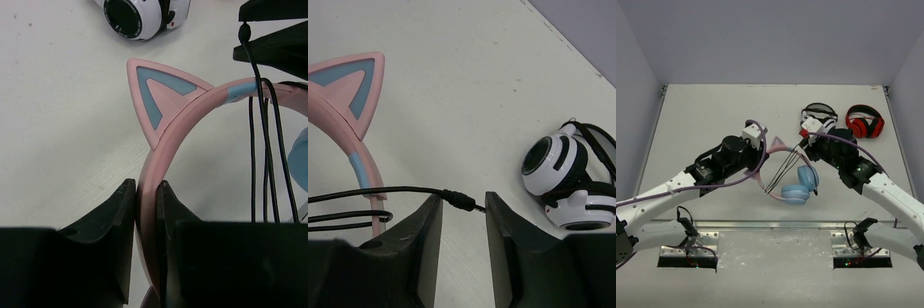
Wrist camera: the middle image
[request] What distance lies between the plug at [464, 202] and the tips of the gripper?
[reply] 0.9 centimeters
